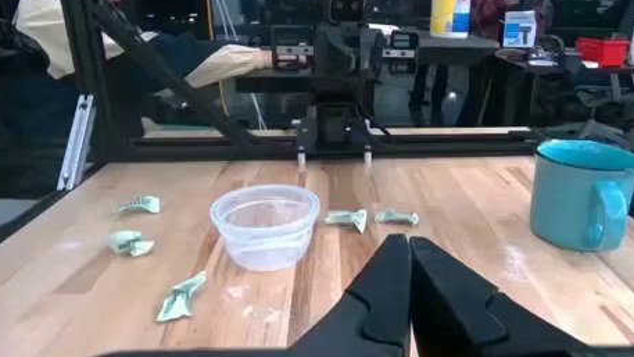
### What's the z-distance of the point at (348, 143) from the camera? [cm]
73.9 cm

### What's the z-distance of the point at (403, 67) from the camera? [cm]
57.2 cm

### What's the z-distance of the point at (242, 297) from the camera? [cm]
40.7 cm

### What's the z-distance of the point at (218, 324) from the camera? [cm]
37.5 cm

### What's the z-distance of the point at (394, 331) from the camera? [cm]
6.1 cm

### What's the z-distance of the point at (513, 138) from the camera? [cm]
78.6 cm

